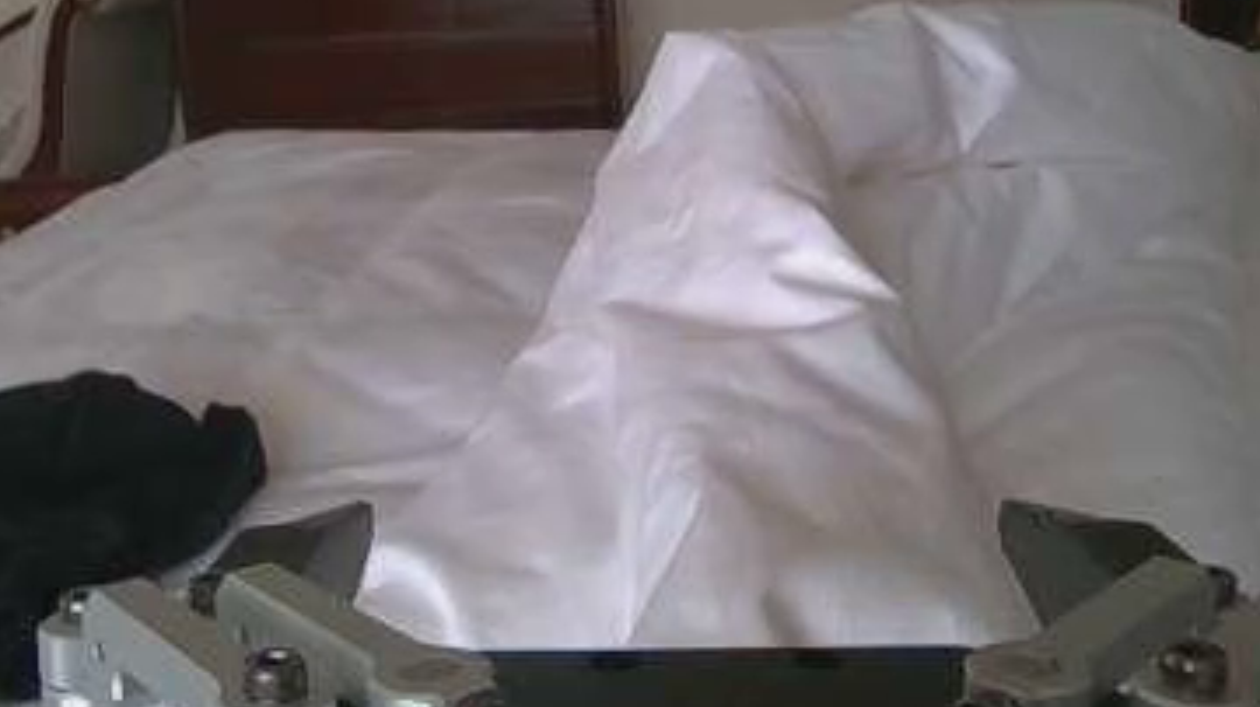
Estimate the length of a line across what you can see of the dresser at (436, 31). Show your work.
Real size ≈ 113.5 cm
Endpoints: (177, 36), (618, 28)
Size in the image = √((618 − 177)² + (36 − 28)²) = 441 px
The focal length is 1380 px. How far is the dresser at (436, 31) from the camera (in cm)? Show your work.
Distance from the camera = focal length × real size / size in the image = 1380 × 113.5 / 441 = 355.2 cm
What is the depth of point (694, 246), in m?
0.47
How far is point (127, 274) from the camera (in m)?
1.29
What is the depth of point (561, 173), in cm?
162.9
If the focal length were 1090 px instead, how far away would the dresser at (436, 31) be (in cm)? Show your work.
Distance from the camera = focal length × real size / size in the image = 1090 × 113.5 / 441 = 280.5 cm
